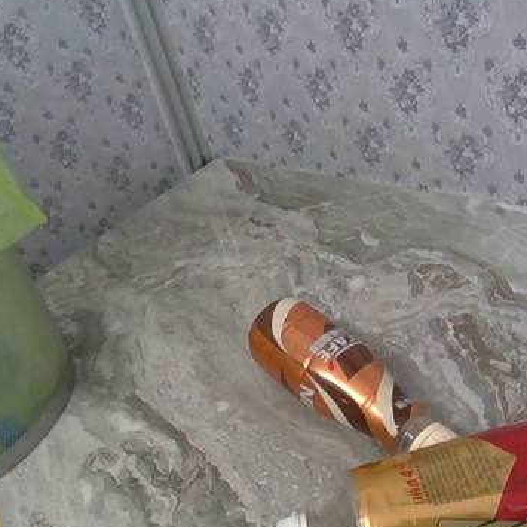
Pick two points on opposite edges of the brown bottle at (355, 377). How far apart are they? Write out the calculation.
Physical size ~ 5.0 cm
Edges: (327, 416), (372, 355)
Size in pixels = sqrt((372 - 327)**2 + (416 - 355)**2) = 76 px
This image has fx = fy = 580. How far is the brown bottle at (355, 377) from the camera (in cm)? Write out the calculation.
Distance from the camera = focal length * physical size / size in pixels = 580 * 5.0 / 76 = 38.2 cm
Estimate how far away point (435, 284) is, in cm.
50.2
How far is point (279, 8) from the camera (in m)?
0.64
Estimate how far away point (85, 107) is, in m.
0.75
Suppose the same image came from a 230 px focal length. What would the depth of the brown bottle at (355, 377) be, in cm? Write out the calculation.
Distance from the camera = focal length * physical size / size in pixels = 230 * 5.0 / 76 = 15.1 cm
